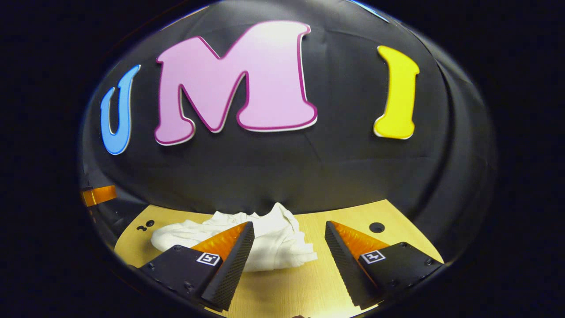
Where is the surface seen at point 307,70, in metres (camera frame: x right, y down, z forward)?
(0.047, -0.198, 0.214)

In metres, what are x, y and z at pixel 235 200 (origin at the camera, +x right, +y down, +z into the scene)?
(-0.145, 0.129, 0.396)

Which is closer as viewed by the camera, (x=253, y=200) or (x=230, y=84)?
(x=230, y=84)

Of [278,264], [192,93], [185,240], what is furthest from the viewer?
[185,240]

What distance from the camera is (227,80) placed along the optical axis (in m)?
0.203

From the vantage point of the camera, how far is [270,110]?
9.66 inches

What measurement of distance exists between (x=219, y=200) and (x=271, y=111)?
335 millimetres

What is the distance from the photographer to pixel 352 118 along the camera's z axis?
0.892ft

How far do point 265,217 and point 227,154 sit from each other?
0.259 m

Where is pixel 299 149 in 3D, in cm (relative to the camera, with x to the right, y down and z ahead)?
(3.5, -3.1, 30.4)

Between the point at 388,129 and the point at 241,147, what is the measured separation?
1.204ft

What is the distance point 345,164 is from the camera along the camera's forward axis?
1.108ft

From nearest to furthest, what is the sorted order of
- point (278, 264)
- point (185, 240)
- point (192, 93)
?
1. point (192, 93)
2. point (278, 264)
3. point (185, 240)

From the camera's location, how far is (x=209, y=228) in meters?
0.373

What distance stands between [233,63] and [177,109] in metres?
0.152

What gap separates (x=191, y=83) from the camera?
7.46 inches

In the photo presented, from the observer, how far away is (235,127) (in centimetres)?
25.8

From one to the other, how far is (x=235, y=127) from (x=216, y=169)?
0.426 ft

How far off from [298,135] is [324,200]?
0.841ft

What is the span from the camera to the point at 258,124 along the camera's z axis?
0.257 meters

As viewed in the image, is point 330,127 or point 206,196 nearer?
point 330,127

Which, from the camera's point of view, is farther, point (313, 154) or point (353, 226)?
point (353, 226)

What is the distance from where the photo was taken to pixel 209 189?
361 mm
